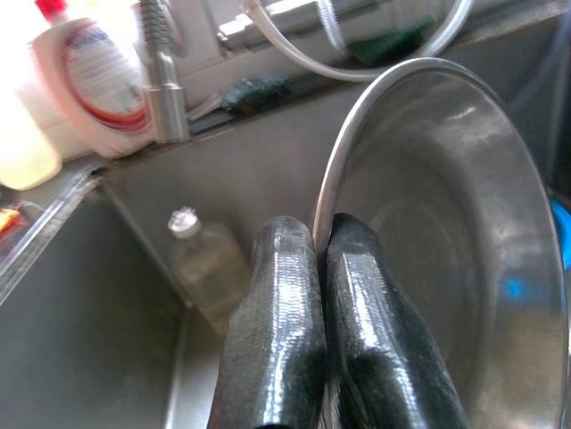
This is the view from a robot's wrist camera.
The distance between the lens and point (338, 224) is 9.4 centimeters.
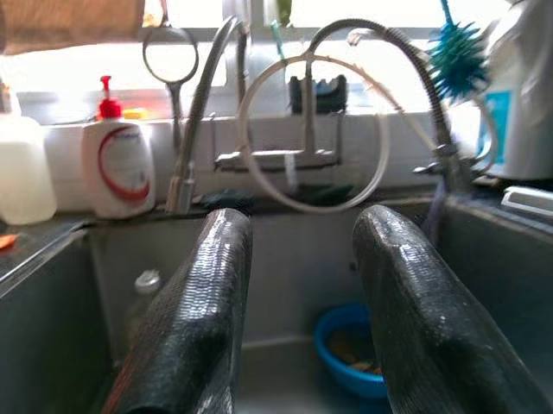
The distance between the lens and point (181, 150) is 33.1 centimeters.
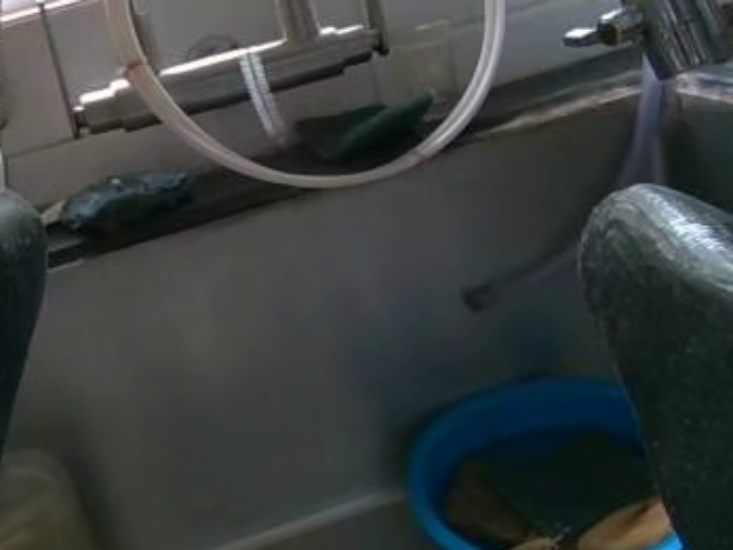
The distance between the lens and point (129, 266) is 46.3 centimeters.
